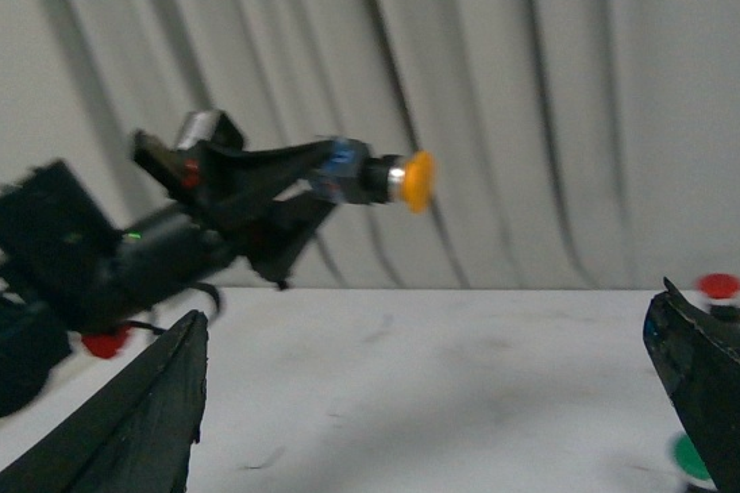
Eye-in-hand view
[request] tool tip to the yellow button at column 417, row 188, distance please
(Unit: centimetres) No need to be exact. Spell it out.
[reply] Twenty-three centimetres
